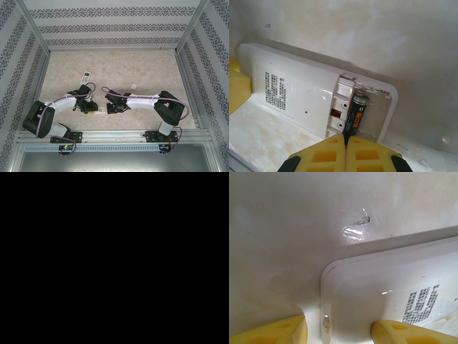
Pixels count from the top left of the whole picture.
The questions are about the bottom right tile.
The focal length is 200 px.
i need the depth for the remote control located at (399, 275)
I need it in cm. 8.2
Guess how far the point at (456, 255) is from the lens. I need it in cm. 9.6
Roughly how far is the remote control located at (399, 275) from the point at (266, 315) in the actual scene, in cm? 5.6
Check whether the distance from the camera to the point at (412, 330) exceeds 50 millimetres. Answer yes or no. Yes
